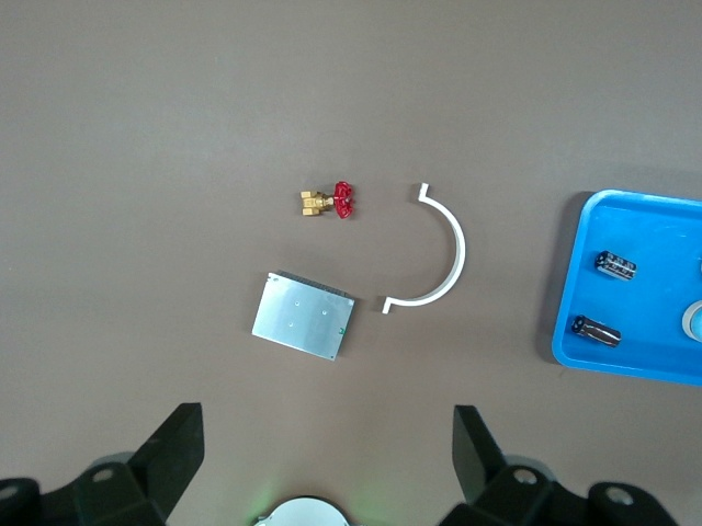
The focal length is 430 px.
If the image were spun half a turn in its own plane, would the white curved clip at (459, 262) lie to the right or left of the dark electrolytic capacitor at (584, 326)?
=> Right.
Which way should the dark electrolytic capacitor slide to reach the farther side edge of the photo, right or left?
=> Left.
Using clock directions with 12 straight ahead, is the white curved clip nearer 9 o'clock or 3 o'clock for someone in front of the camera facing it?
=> 9 o'clock.
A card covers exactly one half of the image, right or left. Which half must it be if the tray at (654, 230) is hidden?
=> Right.
